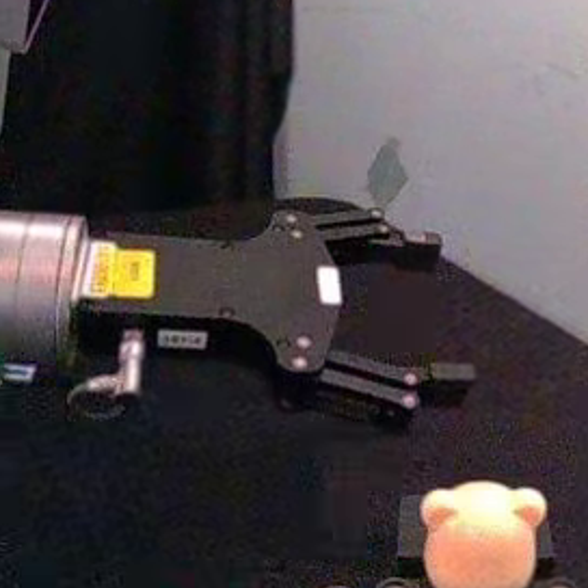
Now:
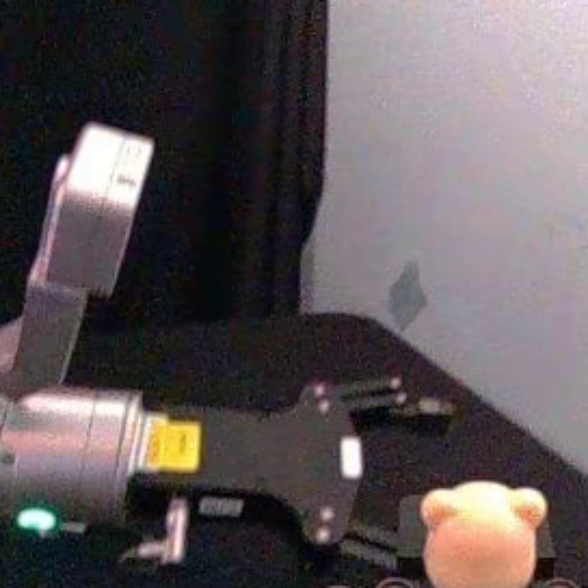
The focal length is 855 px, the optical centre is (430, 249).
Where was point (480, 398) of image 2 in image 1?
[467, 270]
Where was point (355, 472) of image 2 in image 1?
[334, 299]
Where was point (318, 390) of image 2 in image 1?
[290, 218]
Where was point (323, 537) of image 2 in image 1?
[300, 365]
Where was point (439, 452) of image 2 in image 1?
[425, 325]
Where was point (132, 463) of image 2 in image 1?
[76, 291]
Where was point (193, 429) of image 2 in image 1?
[147, 256]
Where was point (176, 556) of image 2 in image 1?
[131, 387]
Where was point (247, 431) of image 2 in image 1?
[209, 259]
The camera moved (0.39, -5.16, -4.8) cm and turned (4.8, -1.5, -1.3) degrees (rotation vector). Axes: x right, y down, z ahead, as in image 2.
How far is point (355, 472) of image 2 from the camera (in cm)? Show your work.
Match in image 1: (334, 299)
Lens distortion: small
Corrected for the turn = (334, 299) rotated by (-4.8, 1.5, 1.3) degrees = (354, 369)
Shift in y = 369 - 472 = -103 px
Pixels from centre = 369 - 249 = 120 px
Depth = (focal length * move down - pixels from centre * move ahead) / shift = (855 * (-5.16) - 120 * (-4.8)) / (-103) = (-4411.8 - (-576)) / (-103) = -3835.8 / (-103) = 37.2 cm
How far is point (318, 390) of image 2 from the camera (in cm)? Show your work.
Match in image 1: (290, 218)
Lens distortion: small
Corrected for the turn = (290, 218) rotated by (-4.8, 1.5, 1.3) degrees = (313, 287)
Shift in y = 287 - 390 = -103 px
Pixels from centre = 287 - 249 = 38 px
Depth = (focal length * move down - pixels from centre * move ahead) / shift = (855 * (-5.16) - 38 * (-4.8)) / (-103) = (-4411.8 - (-182.4)) / (-103) = -4229.4 / (-103) = 41.1 cm
